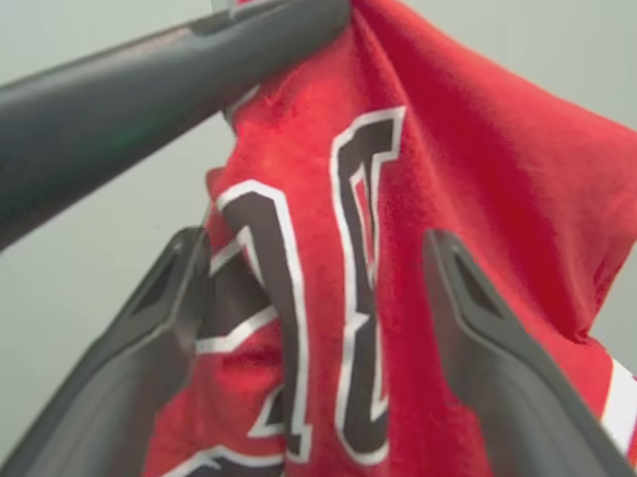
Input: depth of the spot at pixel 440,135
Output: I'd estimate 13.4 cm.
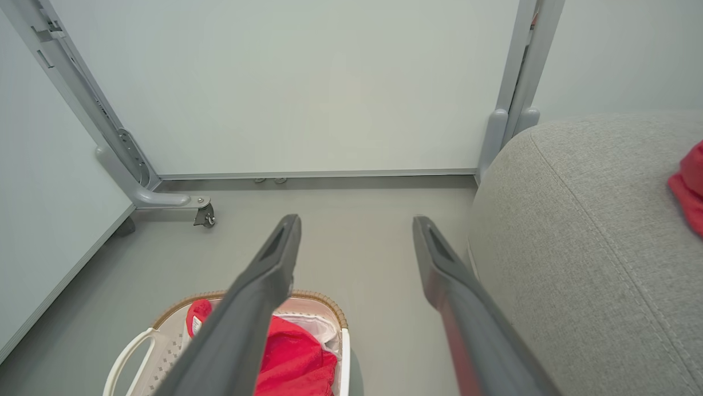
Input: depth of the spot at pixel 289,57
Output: I'd estimate 59.8 cm.
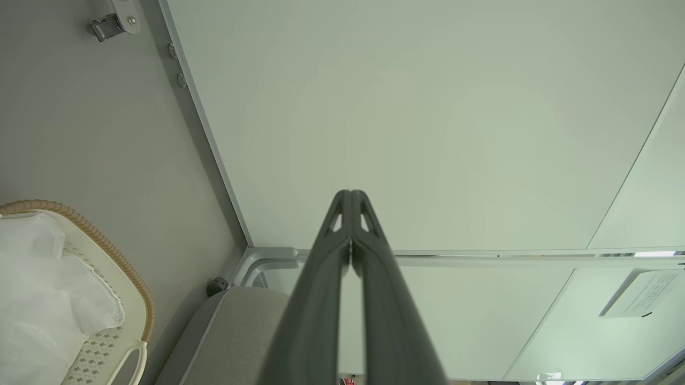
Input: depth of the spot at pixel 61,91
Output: I'd estimate 41.1 cm.
